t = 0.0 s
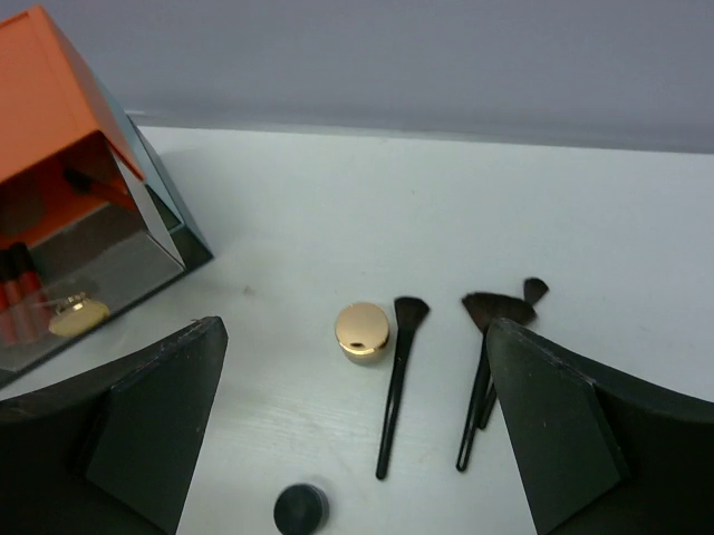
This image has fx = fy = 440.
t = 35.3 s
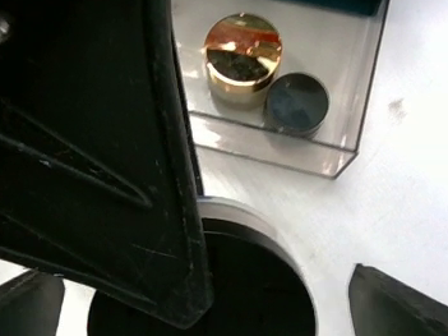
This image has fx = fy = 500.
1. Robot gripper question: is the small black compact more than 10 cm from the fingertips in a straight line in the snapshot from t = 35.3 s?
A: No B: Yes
B
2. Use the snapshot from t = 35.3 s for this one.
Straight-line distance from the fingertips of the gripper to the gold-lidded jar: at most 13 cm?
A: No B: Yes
A
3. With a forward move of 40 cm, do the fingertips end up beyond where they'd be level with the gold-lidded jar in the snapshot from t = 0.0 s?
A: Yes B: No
A
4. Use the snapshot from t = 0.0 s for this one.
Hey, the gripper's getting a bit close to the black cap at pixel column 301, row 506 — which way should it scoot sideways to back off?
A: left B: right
B
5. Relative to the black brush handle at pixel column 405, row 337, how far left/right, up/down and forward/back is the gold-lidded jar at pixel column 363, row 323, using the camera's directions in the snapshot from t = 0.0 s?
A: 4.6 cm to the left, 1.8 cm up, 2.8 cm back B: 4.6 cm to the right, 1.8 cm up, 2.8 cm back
A
